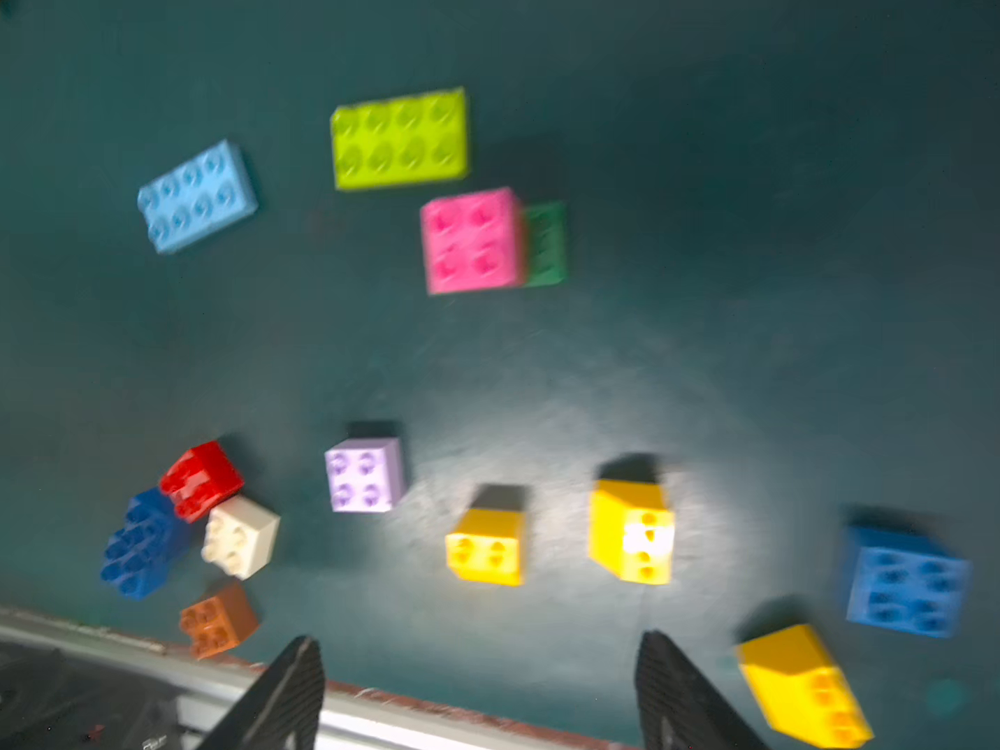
In the real world, the longest dimension of the yellow brick near (399, 142) is about 3 inches.
The orange brick near (217, 620) has a depth from the camera of 12 inches.
